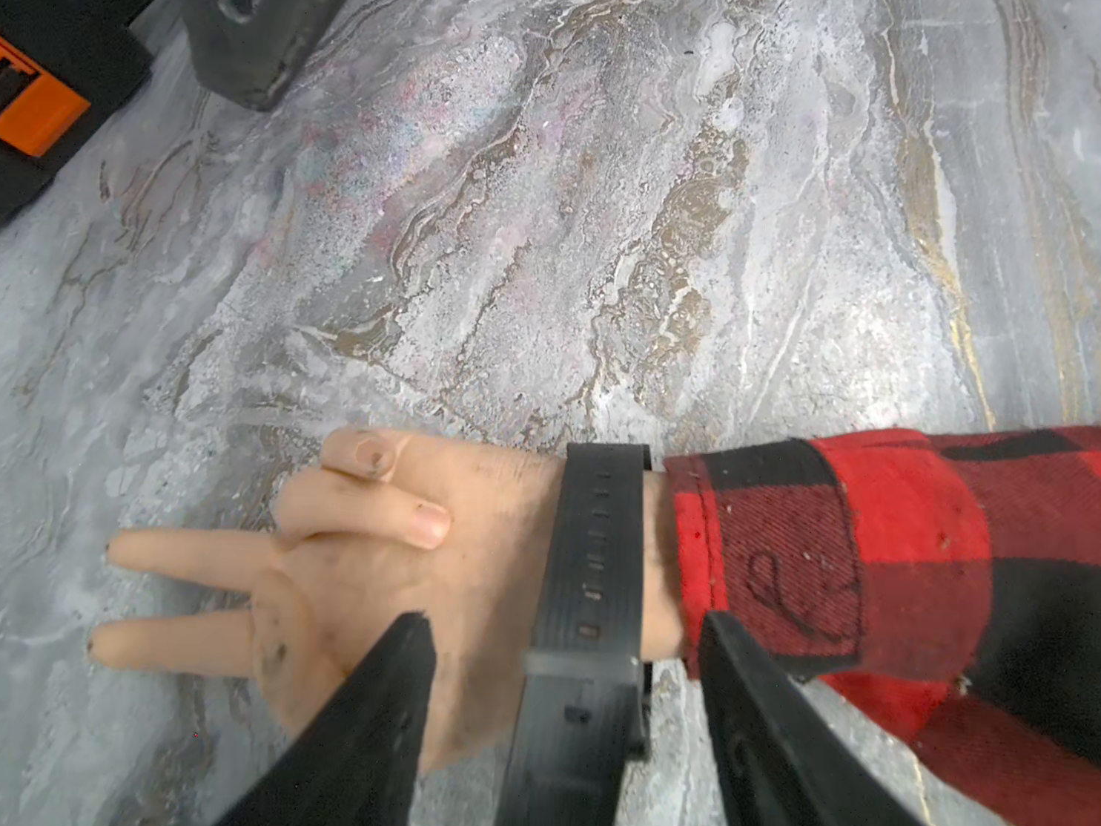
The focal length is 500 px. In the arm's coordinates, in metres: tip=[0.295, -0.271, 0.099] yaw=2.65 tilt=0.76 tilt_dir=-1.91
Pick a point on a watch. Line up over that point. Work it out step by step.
Watch: pixel (580, 732)
Going straight down, the gripper lands at: (567, 642)
Error right in the picture ≈ 0.003 m
Error up in the picture ≈ -0.012 m
Picture right, in the arm's axes = (cos(yaw), sin(yaw)) = (cos(2.65), sin(2.65)) = (-0.882, 0.472)
Picture up, in the arm's axes = (-sin(yaw), cos(yaw)) = (-0.472, -0.882)
Move = error right · picture right + error up · picture up = 0.003 · (-0.882, 0.472) + (-0.012) · (-0.472, -0.882) = (0.003, 0.012) m
New position = tip + move = (0.295, -0.271) + (0.003, 0.012) = (0.298, -0.259) m
Distance to move = √(0.003² + 0.012²) = 0.012 m
Lined up before the move (within 0.02 m)? 0.012 < 0.02, so yes
